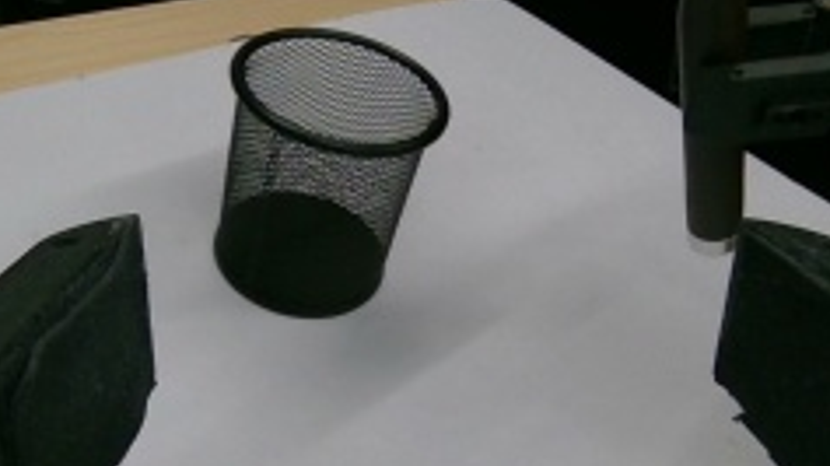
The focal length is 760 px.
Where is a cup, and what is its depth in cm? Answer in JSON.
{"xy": [327, 166], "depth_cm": 28.7}
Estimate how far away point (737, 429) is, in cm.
36.2
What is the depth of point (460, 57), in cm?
57.0
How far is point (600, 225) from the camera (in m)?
0.458
